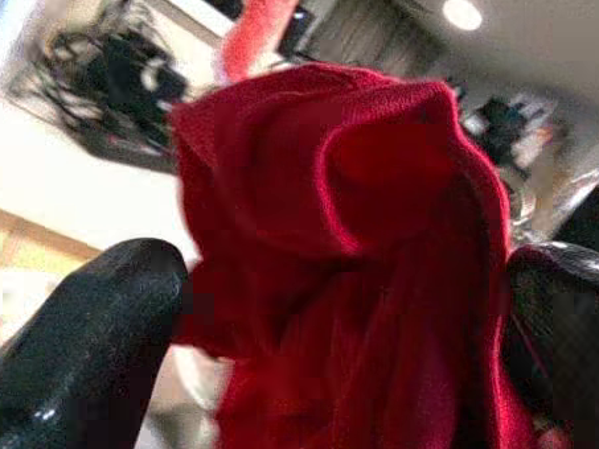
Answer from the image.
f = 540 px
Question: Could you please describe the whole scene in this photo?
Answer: A piece of deep red fabric hangs in folds between two shiny black gripper fingers. Behind it is a blurry, tilted view of a room with a pale surface, a tangle of dark cables and some cluttered items. A round light shines from the ceiling at the upper right.

Question: How far is the red garment at pixel (352, 289) from where the picture was taken? Use a full sentence.
Answer: The estimated depth of the red garment at pixel (352, 289) from the camera is 107mm.

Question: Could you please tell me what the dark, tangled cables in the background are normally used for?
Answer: Cables like these are normally used to carry power or data between devices.

Question: What distance separates point (169, 11) from the camera? Use a full sentence.
Answer: The range from the camera to point (169, 11) is 826mm.

Question: please estimate depth for point (180, 313)
Use a full sentence.
Answer: The distance from the camera to point (180, 313) is 94mm.

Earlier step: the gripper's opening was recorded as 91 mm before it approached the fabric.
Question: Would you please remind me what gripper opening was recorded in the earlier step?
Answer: It was 91 mm.

